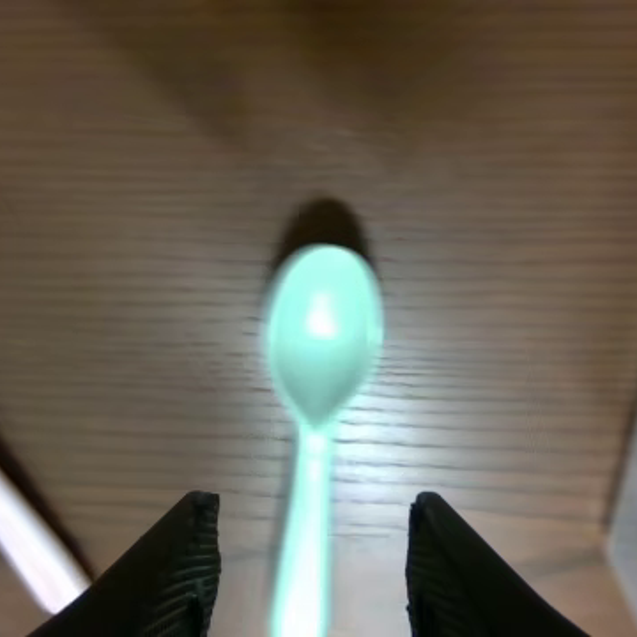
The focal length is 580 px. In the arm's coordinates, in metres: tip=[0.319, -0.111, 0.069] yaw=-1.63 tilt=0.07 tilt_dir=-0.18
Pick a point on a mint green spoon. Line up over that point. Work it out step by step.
Mint green spoon: pixel (324, 306)
Spot straight below the gripper: (295, 343)
Gap right in the picture ≈ 0.007 m
Gap up in the picture ≈ 0.011 m
Picture right, in the arm's axes = (cos(yaw), sin(yaw)) = (cos(-1.63), sin(-1.63)) = (-0.059, -0.998)
Picture up, in the arm's axes = (-sin(yaw), cos(yaw)) = (0.998, -0.059)
Move = gap right × picture right + gap up × picture up = 0.007 × (-0.059, -0.998) + 0.011 × (0.998, -0.059) = (0.011, -0.008) m
New position = tip + move = (0.319, -0.111) + (0.011, -0.008) = (0.330, -0.119) m
Distance to move = √(0.011² + (-0.008)²) = 0.014 m
Already lined up (within 0.02 m)? 0.014 < 0.02, so yes
